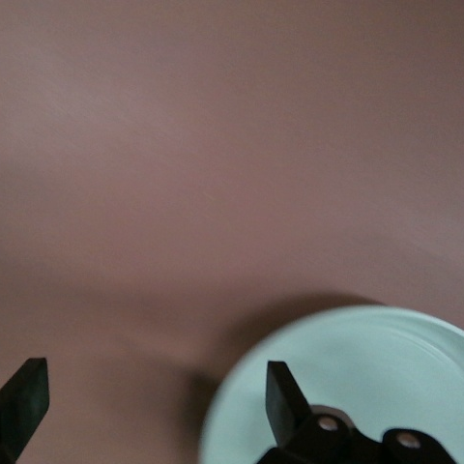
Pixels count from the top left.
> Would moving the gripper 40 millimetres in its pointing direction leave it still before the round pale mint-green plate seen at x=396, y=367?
yes
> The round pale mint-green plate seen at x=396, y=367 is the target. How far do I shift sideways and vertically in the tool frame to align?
right 144 millimetres, then down 32 millimetres
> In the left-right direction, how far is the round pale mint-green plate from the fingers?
right 144 millimetres
